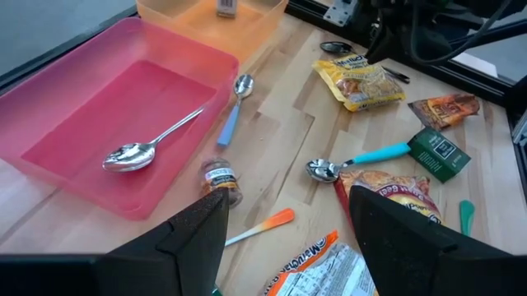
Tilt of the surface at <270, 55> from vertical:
90 degrees
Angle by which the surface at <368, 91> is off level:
15 degrees
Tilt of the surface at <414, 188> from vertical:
72 degrees
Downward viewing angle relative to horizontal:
53 degrees
